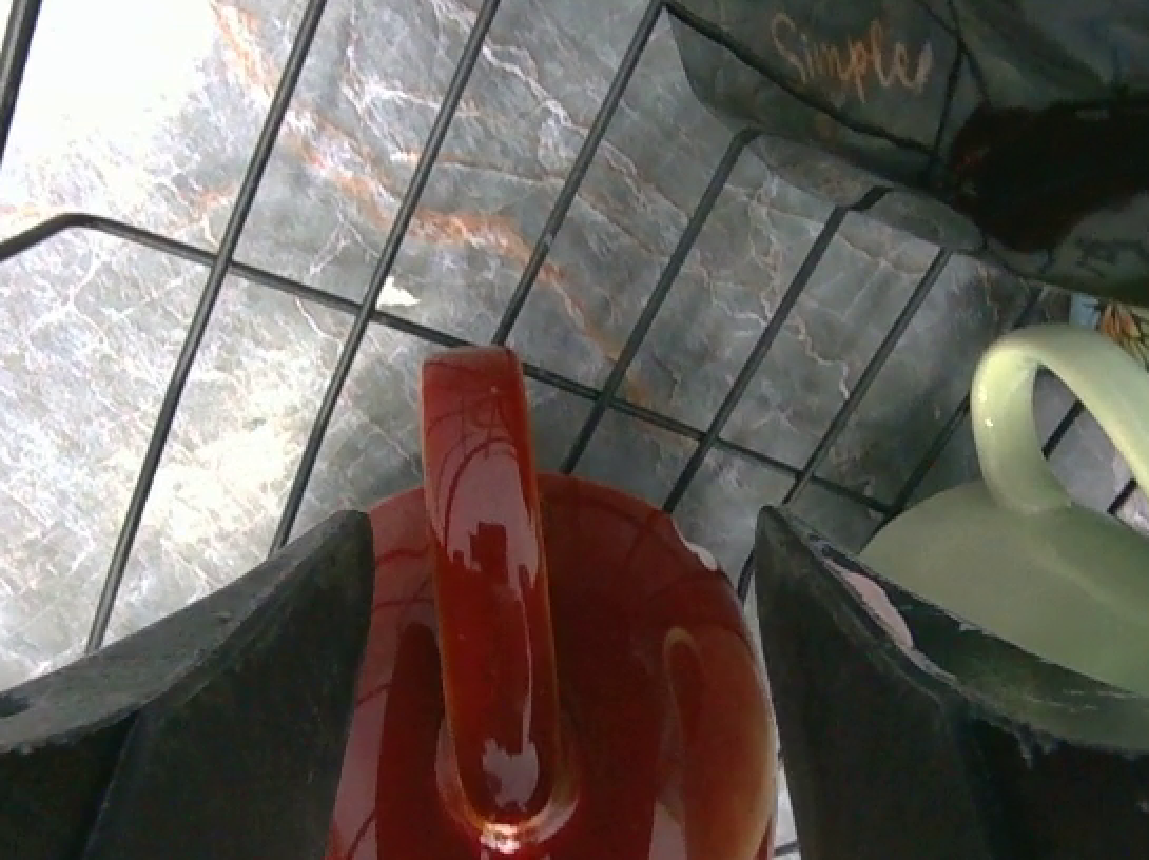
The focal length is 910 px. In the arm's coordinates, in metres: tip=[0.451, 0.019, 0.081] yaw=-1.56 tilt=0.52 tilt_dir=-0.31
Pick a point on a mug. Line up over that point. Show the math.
Mug: pixel (559, 766)
Where the gripper would land: (511, 392)
Error right in the picture ≈ -0.005 m (measured parallel to the ground, though from here the point appears right of the landing spot)
Error up in the picture ≈ -0.020 m
Picture right, in the arm's axes = (cos(yaw), sin(yaw)) = (cos(-1.56), sin(-1.56)) = (0.011, -1.000)
Picture up, in the arm's axes = (-sin(yaw), cos(yaw)) = (1.000, 0.011)
Move = error right × picture right + error up × picture up = -0.005 × (0.011, -1.000) + (-0.020) × (1.000, 0.011) = (-0.020, 0.005) m
Goal = tip + move = (0.451, 0.019) + (-0.020, 0.005) = (0.431, 0.024) m
Length of the move = √((-0.020)² + 0.005²) = 0.021 m
Lined up already (within 0.02 m)? 0.021 ≥ 0.02, so no
